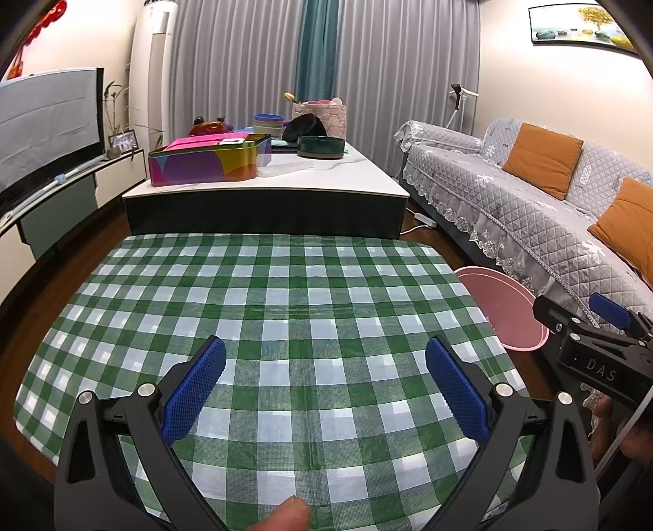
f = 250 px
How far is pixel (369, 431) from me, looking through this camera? Pixel (369, 431) has a depth from the camera of 19.3 cm.
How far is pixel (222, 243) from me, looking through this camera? Pixel (222, 243) has a depth from the camera of 44.4 cm.
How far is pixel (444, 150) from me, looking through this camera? Pixel (444, 150) has a depth from the camera of 146.0 cm.
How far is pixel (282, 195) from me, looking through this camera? Pixel (282, 195) has a depth from the camera of 42.9 cm.
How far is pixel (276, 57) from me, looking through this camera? Pixel (276, 57) has a depth from the camera of 156.7 cm.
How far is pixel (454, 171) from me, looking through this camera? Pixel (454, 171) has a depth from the camera of 106.7 cm.
